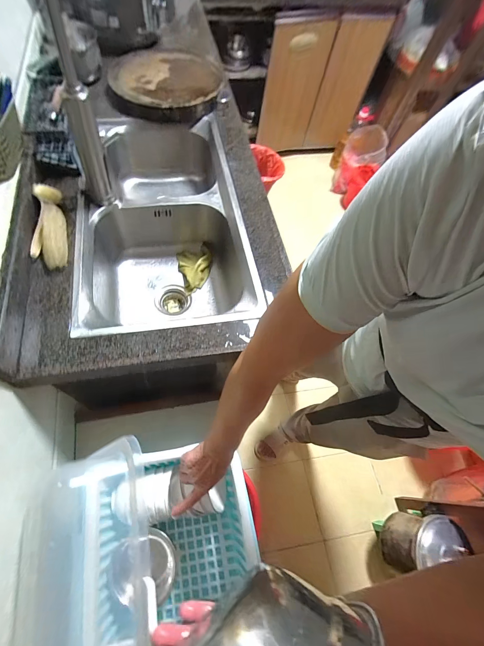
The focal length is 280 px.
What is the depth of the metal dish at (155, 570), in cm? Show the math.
Opposite edges: (158, 528), (158, 608)
Real size ~ 15.5 cm
Apparent size = 608 - 528 = 80 px
Distance = focal length * real size / apparent size = 280 * 15.5 / 80 = 54.2 cm
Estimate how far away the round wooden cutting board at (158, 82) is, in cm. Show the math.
Opposite edges: (107, 74), (223, 83)
Real size ~ 36.5 cm
Apparent size = sqrt((223 - 107)**2 + (83 - 74)**2) = 116 px
Distance = focal length * real size / apparent size = 280 * 36.5 / 116 = 88.1 cm
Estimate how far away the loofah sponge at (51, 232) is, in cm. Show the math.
Opposite edges: (49, 185), (49, 270)
Real size ~ 18.8 cm
Apparent size = 270 - 185 = 85 px
Distance = focal length * real size / apparent size = 280 * 18.8 / 85 = 61.9 cm
